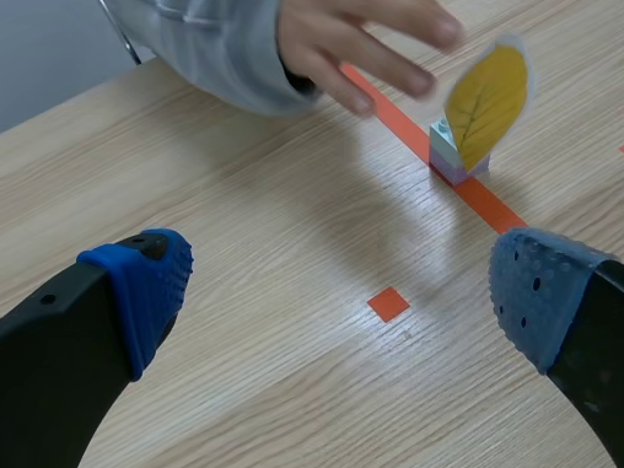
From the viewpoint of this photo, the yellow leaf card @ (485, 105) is 295 mm away.
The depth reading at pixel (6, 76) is 862 mm.
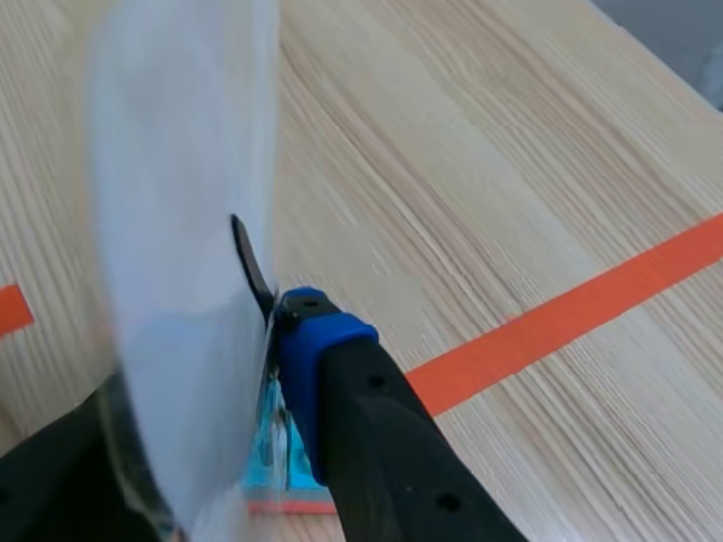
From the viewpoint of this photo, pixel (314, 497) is 199 mm away.
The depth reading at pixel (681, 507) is 223 mm.
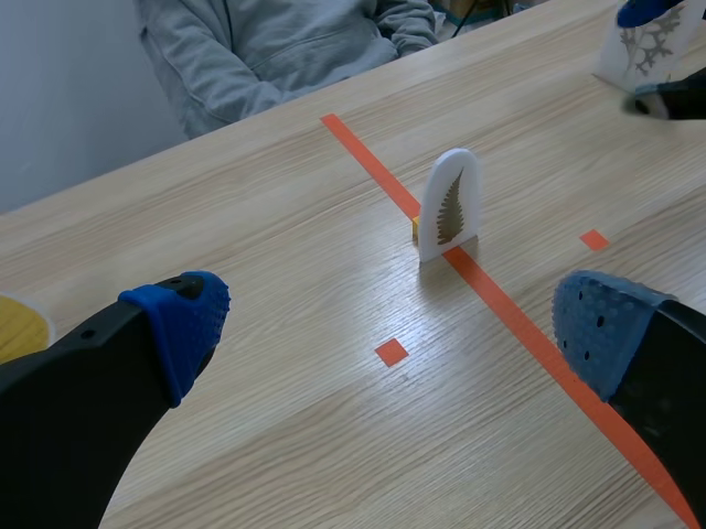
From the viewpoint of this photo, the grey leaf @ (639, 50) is 490 mm away.
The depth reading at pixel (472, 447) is 300 mm.
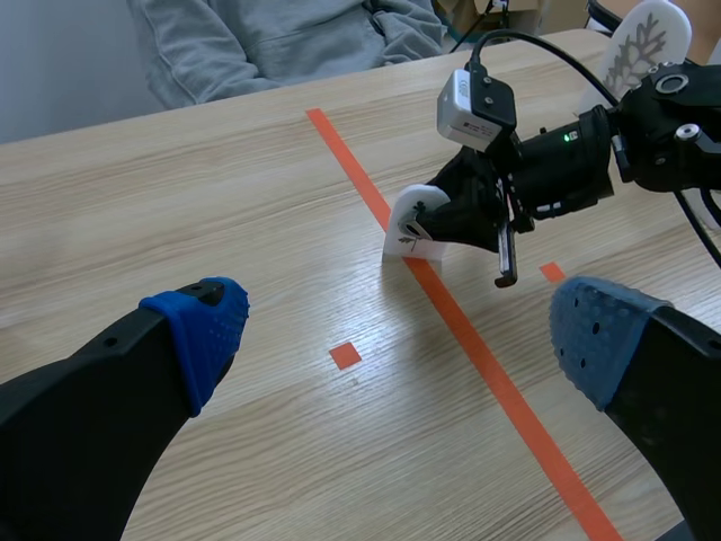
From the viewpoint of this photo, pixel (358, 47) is 800 mm away.
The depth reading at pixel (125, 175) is 468 mm.
